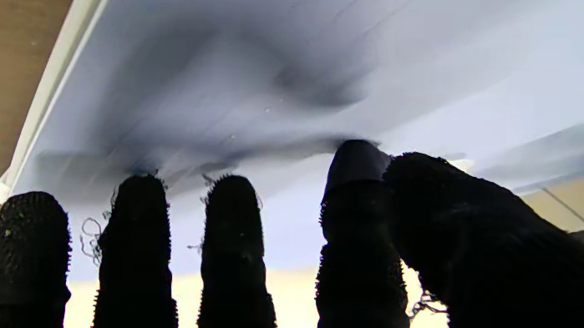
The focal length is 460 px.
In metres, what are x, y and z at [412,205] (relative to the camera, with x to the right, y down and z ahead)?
(0.021, 0.007, 0.088)

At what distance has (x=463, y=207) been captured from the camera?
8.1 centimetres

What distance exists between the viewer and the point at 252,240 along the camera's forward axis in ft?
0.395

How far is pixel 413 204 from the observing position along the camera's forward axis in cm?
8.8

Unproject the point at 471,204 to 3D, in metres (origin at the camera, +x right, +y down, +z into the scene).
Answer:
(0.029, 0.006, 0.081)

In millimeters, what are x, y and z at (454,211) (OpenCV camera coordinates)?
(27, 8, 82)

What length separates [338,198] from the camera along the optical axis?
13.0 centimetres

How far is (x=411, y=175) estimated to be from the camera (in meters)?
0.091

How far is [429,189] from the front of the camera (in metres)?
0.088

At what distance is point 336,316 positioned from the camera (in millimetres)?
112

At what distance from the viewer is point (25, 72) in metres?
0.122

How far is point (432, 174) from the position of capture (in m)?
0.089
